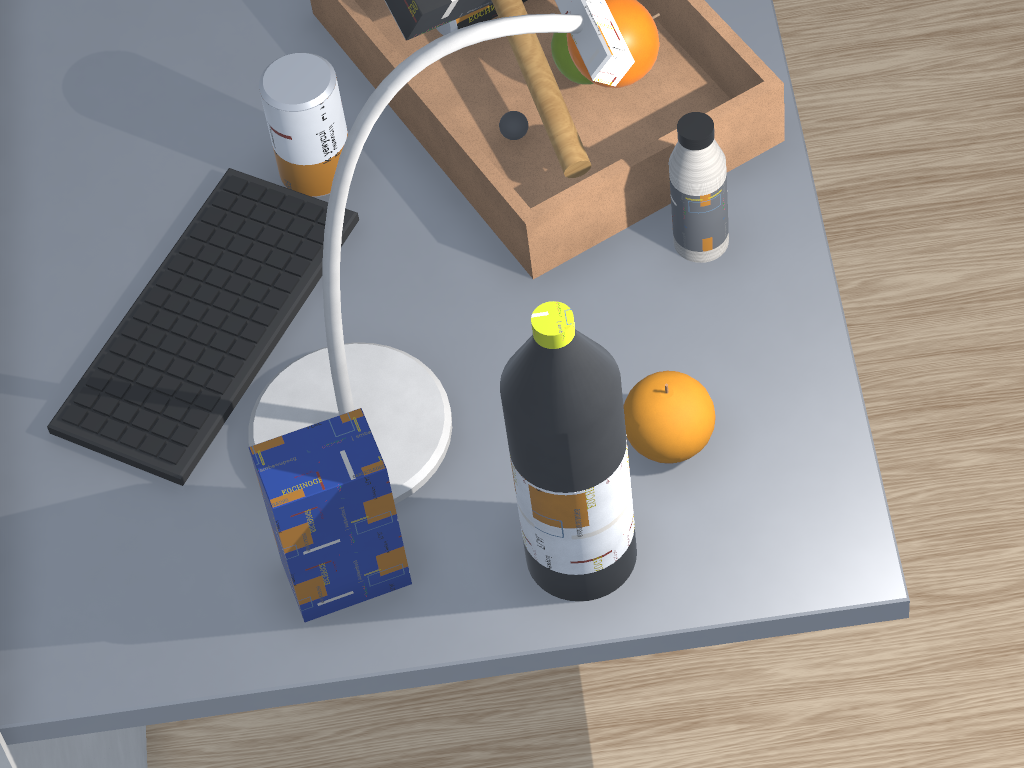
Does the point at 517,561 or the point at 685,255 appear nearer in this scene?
the point at 517,561

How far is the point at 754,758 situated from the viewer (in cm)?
283.3

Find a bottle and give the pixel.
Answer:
(698, 191)

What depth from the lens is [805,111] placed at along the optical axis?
332.3 centimetres

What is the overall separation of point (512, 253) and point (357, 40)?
0.257 meters

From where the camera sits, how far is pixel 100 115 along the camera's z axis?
2527 millimetres

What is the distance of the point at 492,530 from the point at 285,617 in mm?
178

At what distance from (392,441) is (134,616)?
0.250 metres

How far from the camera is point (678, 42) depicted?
2513mm

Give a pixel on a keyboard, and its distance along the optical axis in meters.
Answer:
(201, 328), 2.355 meters

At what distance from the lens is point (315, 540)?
6.941ft

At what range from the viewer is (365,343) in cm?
233.2

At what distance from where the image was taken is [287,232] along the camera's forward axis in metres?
2.411

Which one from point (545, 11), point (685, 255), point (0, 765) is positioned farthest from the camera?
point (545, 11)

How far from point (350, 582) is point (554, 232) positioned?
0.365 metres

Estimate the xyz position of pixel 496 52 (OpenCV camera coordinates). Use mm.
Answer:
(-14, -299, 2526)

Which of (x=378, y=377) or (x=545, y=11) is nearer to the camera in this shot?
(x=378, y=377)

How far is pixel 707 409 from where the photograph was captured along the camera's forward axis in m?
2.219

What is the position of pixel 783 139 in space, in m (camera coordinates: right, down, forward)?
(0.236, -0.213, 2.439)
